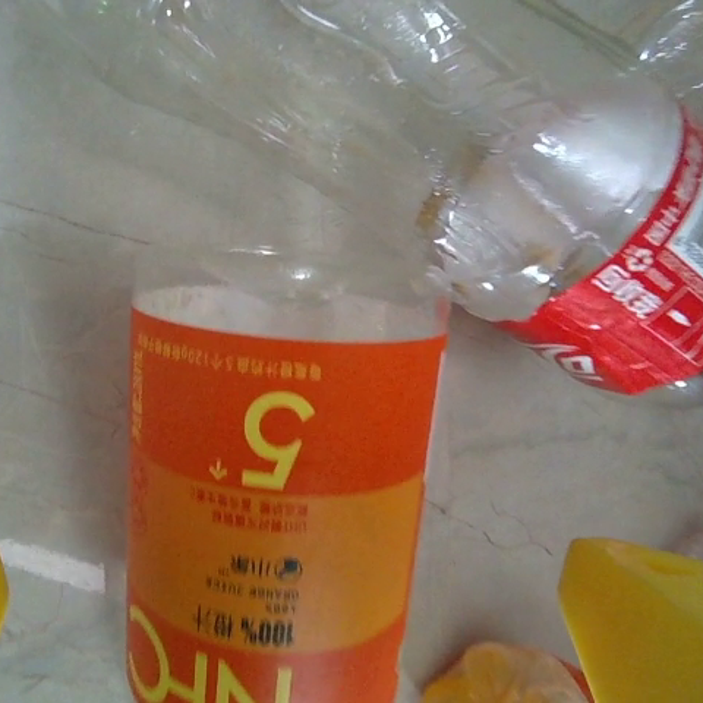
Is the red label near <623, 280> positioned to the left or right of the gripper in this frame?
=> right
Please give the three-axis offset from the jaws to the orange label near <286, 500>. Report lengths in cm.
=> right by 0.1 cm; up by 1.5 cm; back by 0.0 cm
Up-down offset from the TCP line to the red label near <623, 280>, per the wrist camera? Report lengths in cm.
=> up by 3.6 cm
